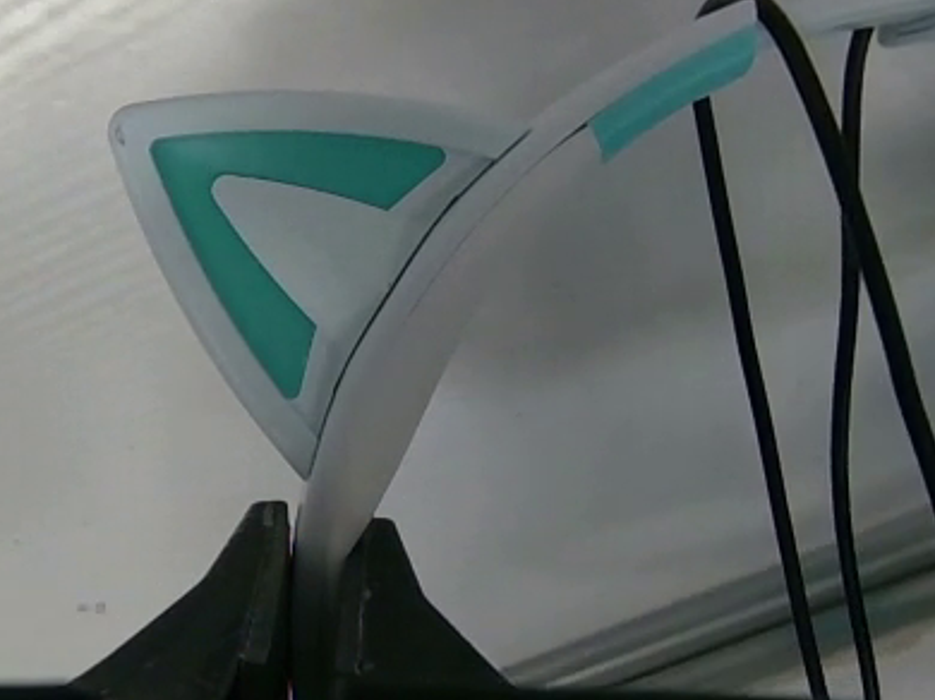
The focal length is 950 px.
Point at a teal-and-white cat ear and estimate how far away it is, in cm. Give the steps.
Location: (274, 226)
Edges: (113, 116), (390, 289)
Span in the image = √((390 - 113)² + (289 - 116)²) = 327 px
Actual span ≈ 4.0 cm
Depth = focal length × actual span / span in the image = 950 × 4.0 / 327 = 11.6 cm
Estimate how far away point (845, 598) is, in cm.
30.5
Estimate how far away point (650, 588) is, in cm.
29.9
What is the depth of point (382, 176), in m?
0.12
